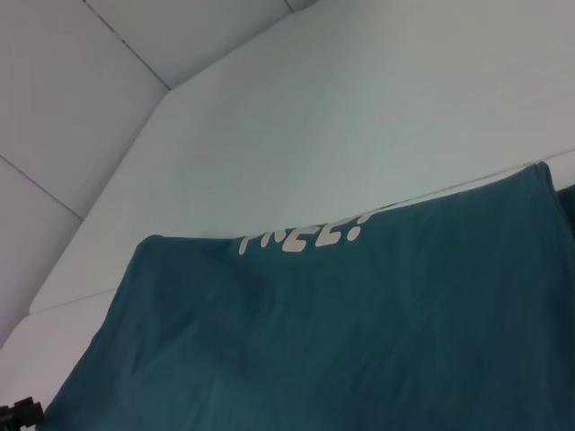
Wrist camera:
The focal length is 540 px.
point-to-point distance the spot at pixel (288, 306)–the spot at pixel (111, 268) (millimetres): 417
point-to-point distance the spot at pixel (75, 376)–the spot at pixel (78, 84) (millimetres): 691
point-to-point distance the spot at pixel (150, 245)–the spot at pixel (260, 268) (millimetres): 175
